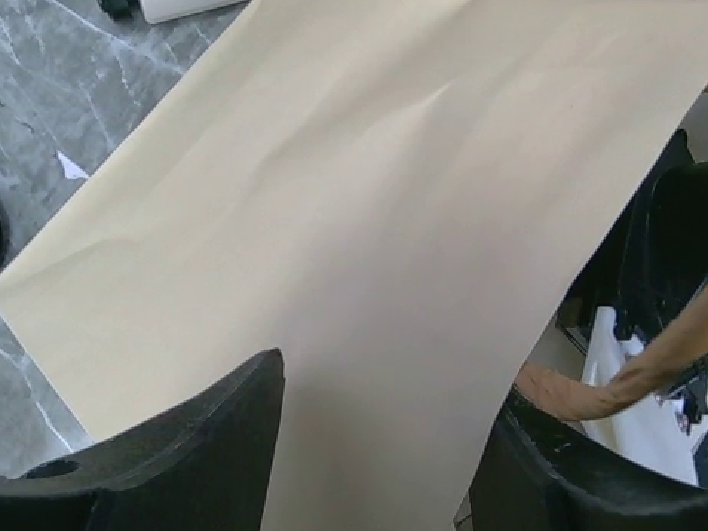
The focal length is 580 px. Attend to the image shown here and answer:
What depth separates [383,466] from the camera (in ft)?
0.45

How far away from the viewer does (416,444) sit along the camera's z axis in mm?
133

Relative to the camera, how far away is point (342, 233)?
0.17 meters

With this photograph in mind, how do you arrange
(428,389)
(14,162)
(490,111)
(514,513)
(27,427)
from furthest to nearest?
1. (14,162)
2. (27,427)
3. (490,111)
4. (428,389)
5. (514,513)

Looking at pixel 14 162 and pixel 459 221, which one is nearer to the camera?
pixel 459 221

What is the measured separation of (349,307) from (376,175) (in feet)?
0.14

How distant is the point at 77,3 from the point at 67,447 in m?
0.28

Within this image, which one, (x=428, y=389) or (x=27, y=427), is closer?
(x=428, y=389)

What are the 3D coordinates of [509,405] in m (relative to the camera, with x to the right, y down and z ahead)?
(0.029, 0.026, 0.105)

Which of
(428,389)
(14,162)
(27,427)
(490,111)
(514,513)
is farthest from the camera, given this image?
(14,162)

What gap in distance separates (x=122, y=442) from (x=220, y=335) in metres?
0.09

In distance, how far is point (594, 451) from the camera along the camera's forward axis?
0.271ft

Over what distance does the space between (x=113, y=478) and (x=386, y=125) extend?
0.13m

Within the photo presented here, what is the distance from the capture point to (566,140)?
0.472 ft

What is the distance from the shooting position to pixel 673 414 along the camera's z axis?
193mm

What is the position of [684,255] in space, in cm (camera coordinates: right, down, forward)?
(9.0, -0.3, 15.3)

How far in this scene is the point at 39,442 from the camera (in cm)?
34.2

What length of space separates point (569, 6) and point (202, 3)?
28.5 centimetres

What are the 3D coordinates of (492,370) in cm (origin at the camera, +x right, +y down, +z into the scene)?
(3.1, 2.3, 12.6)

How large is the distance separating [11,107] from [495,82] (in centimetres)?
32.6

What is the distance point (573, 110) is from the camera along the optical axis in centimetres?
14.7

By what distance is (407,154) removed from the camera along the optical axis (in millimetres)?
168
